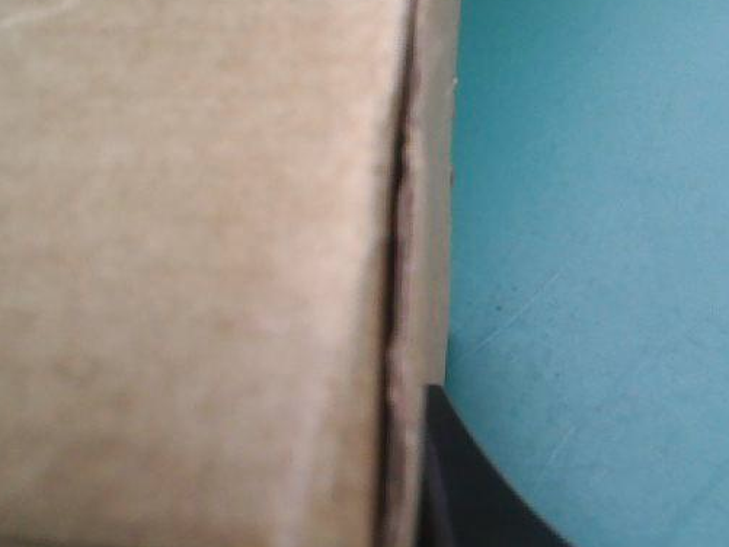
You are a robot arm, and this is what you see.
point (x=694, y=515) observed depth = 22.8 centimetres
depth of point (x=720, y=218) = 25.8 centimetres
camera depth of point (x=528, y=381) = 25.2 centimetres
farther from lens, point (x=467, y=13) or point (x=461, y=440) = point (x=467, y=13)
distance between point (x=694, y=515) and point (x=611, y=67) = 17.1 centimetres
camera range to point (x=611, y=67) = 28.9 centimetres
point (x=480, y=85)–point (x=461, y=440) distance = 22.6 centimetres
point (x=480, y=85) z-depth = 29.8 centimetres
